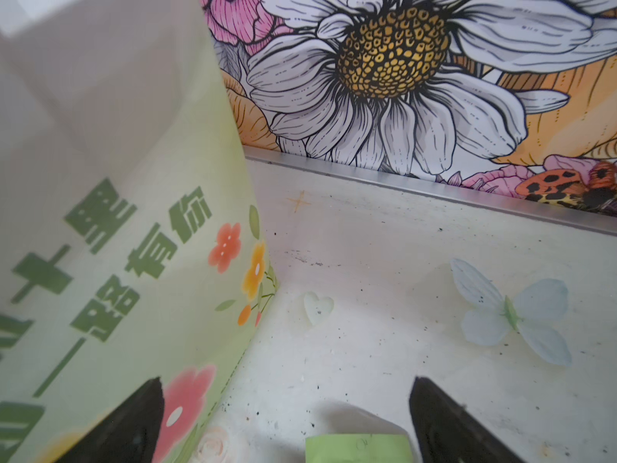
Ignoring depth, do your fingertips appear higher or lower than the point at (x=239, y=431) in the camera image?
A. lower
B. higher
B. higher
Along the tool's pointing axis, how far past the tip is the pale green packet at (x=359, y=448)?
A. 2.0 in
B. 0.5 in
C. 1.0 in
A. 2.0 in
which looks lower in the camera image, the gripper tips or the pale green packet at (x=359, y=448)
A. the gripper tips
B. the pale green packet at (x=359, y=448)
B. the pale green packet at (x=359, y=448)
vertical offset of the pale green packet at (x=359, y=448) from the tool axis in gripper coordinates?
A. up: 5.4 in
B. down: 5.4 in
B. down: 5.4 in
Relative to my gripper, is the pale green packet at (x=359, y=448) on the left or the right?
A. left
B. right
B. right
